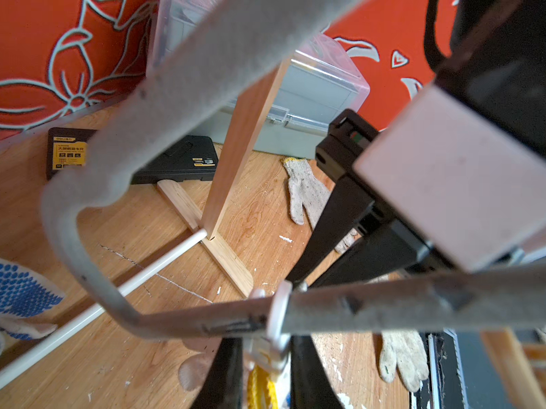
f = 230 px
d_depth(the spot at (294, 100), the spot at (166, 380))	17.8cm
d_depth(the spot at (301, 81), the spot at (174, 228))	6.2cm
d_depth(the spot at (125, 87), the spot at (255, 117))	26.4cm
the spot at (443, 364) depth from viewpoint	45.9cm
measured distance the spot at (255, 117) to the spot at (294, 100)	28.0cm
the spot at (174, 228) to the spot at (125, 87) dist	32.0cm
